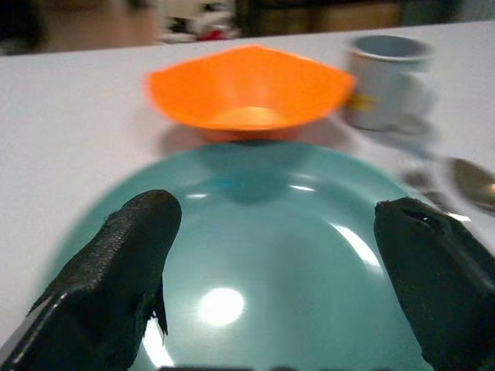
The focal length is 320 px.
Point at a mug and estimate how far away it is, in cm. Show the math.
Location: (394, 96)
Endpoints: (388, 129), (395, 35)
Apparent size = sqrt((395 - 388)^2 + (129 - 35)^2) = 94 px
Actual size: about 10.0 cm
Depth = focal length * actual size / apparent size = 320 * 10.0 / 94 = 34.0 cm
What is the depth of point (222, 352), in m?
0.169
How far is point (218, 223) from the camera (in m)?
0.234
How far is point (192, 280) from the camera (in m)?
0.201
